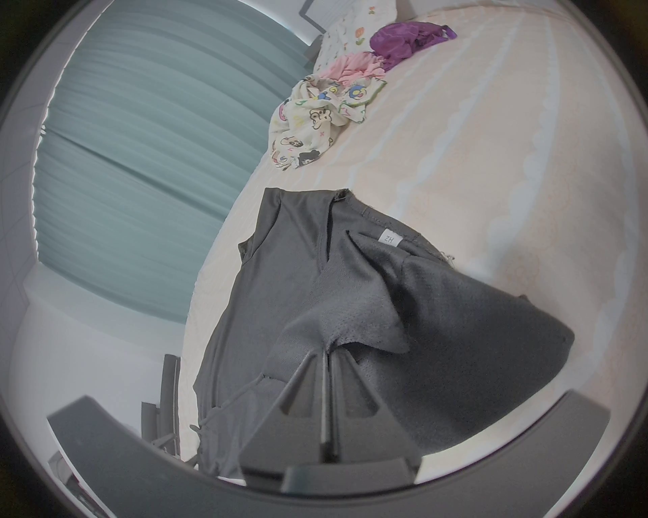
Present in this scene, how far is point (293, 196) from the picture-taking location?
9.62 inches

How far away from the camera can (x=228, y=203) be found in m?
1.369

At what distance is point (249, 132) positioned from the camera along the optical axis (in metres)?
1.106

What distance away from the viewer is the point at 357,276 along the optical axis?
11.6 cm

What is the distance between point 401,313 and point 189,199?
5.588 ft

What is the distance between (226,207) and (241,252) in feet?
4.307

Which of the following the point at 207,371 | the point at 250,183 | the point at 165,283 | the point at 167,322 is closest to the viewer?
the point at 207,371

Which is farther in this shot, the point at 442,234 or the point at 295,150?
the point at 295,150

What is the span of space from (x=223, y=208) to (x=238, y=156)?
0.460 m

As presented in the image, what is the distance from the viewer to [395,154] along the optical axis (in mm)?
151

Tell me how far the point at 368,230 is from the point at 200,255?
1881 mm

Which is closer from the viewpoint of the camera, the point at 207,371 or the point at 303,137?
the point at 303,137

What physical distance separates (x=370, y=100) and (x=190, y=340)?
1016mm

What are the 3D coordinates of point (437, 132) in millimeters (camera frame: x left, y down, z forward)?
(-104, -116, 120)

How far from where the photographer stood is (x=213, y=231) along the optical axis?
1452mm

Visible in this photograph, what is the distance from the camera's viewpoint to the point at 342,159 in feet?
0.721

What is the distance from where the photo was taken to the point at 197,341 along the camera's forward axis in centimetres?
49.7

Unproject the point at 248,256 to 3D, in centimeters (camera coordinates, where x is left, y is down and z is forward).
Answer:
(13.2, -0.5, 29.6)

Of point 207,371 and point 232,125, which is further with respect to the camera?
point 232,125

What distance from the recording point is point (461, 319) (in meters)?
0.070

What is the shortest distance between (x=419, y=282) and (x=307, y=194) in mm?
185

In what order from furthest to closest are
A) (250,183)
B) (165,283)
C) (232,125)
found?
(165,283)
(232,125)
(250,183)

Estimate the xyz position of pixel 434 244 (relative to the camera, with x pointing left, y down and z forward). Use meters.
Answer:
(-0.071, -0.010, 0.099)
